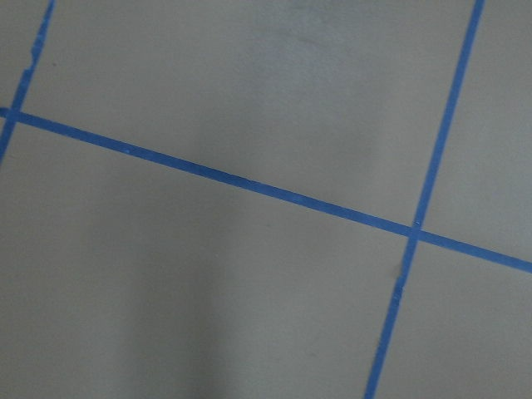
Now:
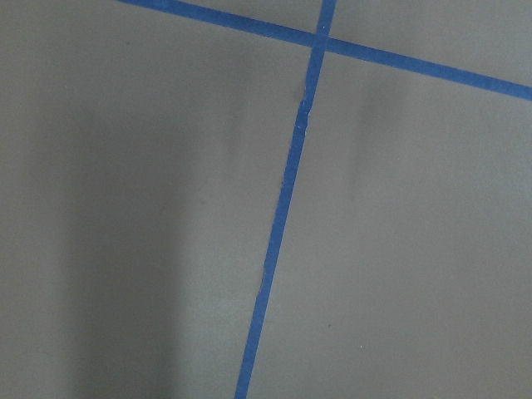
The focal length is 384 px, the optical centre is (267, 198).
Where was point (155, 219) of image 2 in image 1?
[272, 367]
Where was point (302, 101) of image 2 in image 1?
[399, 278]
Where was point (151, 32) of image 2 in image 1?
[286, 217]
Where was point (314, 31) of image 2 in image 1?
[410, 225]
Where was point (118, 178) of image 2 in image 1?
[246, 329]
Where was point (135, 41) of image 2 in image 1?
[273, 224]
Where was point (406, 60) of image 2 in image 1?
[481, 251]
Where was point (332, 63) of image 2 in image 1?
[423, 250]
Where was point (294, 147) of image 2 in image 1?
[390, 314]
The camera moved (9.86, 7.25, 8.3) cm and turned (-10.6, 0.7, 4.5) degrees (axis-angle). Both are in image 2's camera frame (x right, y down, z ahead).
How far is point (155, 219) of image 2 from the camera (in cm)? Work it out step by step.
Same point in image 1: (272, 367)
Lens distortion: small
Corrected for the turn = (272, 367) rotated by (10.6, -0.7, -4.5) degrees = (277, 287)
Disparity in x = 277 - 155 = 122 px
Pixels from centre = 277 - 267 = 10 px
Depth = (focal length * move right - pixels from centre * move ahead) / disparity = (384 * 9.86 - 10 * 8.3) / 122 = (3786.24 - 83) / 122 = 3703.24 / 122 = 30.4 cm
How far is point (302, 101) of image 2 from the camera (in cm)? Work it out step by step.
Same point in image 1: (399, 278)
Lens distortion: small
Corrected for the turn = (399, 278) rotated by (10.6, -0.7, -4.5) degrees = (394, 196)
Disparity in y = 196 - 101 = 95 px
Pixels from centre = 196 - 198 = -2 px
Depth = (focal length * move down - pixels from centre * move ahead) / disparity = (384 * 7.25 - (-2) * 8.3) / 95 = (2784 - (-16.6)) / 95 = 2800.6 / 95 = 29.5 cm
